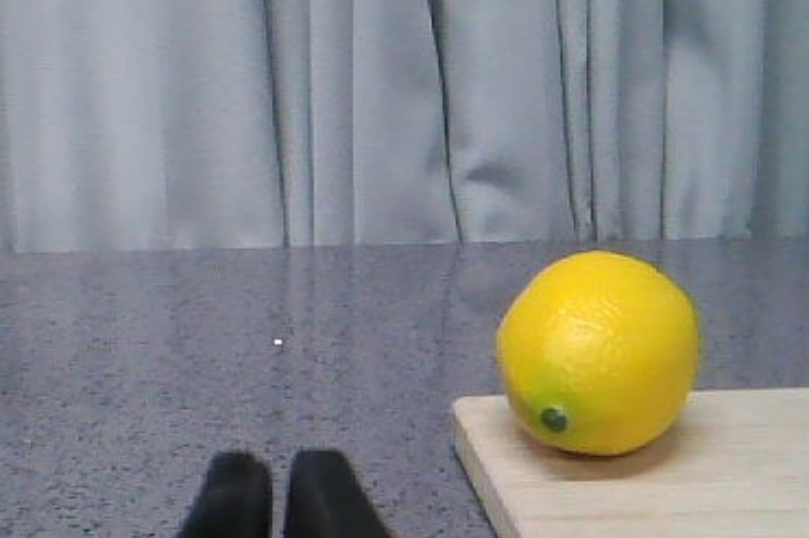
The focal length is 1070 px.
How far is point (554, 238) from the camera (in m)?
0.771
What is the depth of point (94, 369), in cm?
53.3
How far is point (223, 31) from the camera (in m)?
0.733
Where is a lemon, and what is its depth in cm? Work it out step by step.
Pixel: (596, 336)
Opposite edges: (508, 309), (686, 397)
Size in the image = √((686 − 508)² + (397 − 309)²) = 199 px
Real size ≈ 6.6 cm
Depth = focal length × real size / size in the image = 1070 × 6.6 / 199 = 35.5 cm
